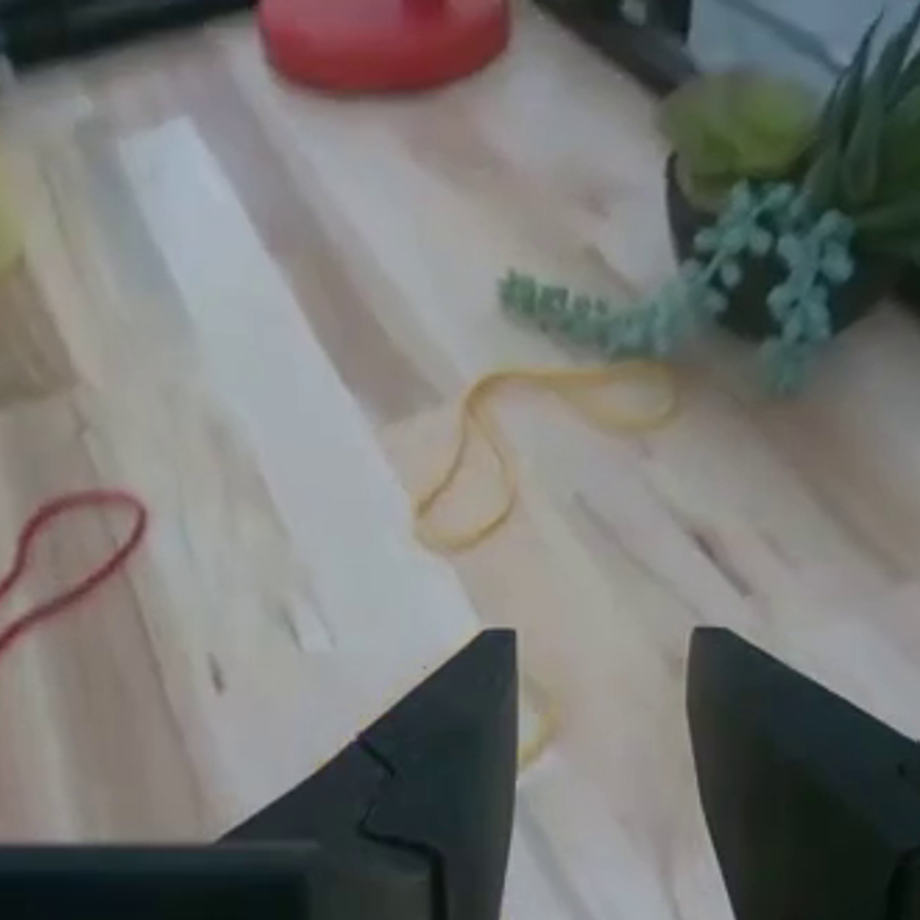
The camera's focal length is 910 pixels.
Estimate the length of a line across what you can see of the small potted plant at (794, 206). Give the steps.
Actual size ≈ 10.8 cm
Edges: (687, 85), (877, 299)
Apparent size = √((877 − 687)² + (299 − 85)²) = 286 px
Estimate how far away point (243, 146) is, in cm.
47.5
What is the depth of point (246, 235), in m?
0.426
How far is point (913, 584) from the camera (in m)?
0.296
